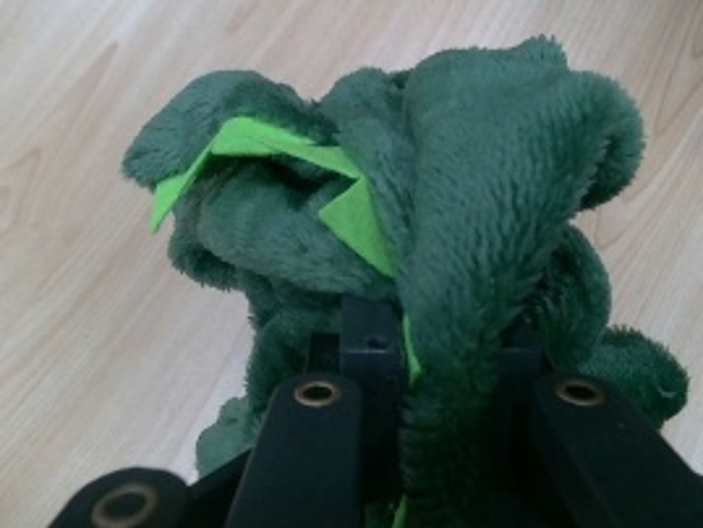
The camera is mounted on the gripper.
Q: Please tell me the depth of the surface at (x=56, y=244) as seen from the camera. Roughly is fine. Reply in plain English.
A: Seen from the camera, the surface at (x=56, y=244) lies at a depth of 28 cm.
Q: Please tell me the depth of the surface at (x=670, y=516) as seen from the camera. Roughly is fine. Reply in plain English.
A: Seen from the camera, the surface at (x=670, y=516) lies at a depth of 5 cm.
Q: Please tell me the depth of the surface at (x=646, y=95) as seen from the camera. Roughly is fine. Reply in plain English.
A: Seen from the camera, the surface at (x=646, y=95) lies at a depth of 28 cm.
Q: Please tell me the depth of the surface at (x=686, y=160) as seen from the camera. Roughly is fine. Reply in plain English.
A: Seen from the camera, the surface at (x=686, y=160) lies at a depth of 27 cm.
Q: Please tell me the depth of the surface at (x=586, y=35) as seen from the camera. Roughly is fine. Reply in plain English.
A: Seen from the camera, the surface at (x=586, y=35) lies at a depth of 29 cm.
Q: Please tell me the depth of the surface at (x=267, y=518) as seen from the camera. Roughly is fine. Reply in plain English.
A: Seen from the camera, the surface at (x=267, y=518) lies at a depth of 5 cm.
